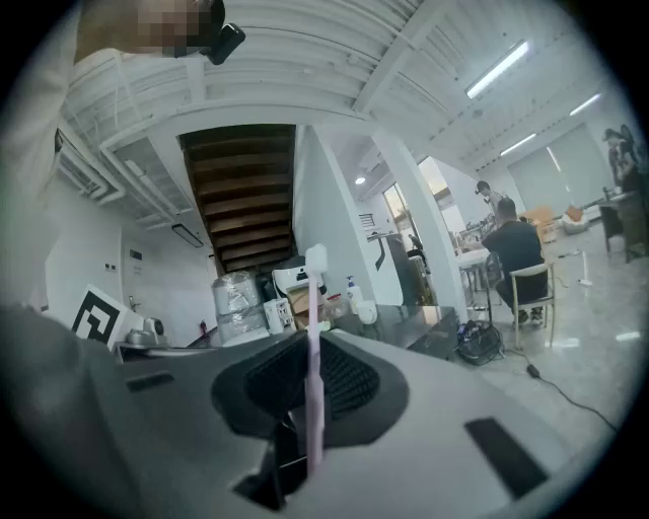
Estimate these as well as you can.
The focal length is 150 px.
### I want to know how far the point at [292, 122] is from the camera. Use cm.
122cm

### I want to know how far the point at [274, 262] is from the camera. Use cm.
255cm

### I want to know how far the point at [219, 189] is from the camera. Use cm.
149cm

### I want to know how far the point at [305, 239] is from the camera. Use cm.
231cm

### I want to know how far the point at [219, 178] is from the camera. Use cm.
147cm

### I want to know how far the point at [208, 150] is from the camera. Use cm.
117cm

